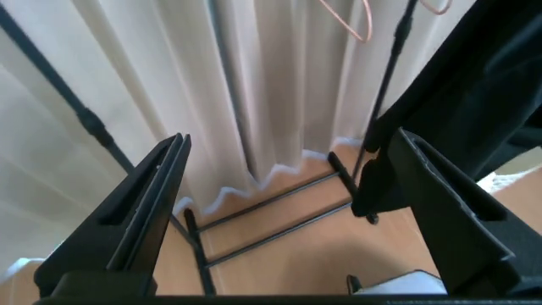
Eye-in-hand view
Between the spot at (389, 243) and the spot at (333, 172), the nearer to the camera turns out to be the spot at (389, 243).
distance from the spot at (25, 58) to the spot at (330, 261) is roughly 1161 mm
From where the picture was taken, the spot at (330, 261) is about 1146 mm away.
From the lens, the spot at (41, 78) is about 635 mm away.
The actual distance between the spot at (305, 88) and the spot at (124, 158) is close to 697 mm.
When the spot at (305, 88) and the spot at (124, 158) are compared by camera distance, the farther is the spot at (305, 88).
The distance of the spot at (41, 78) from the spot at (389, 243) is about 1292 mm.
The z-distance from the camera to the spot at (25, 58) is 602 mm.
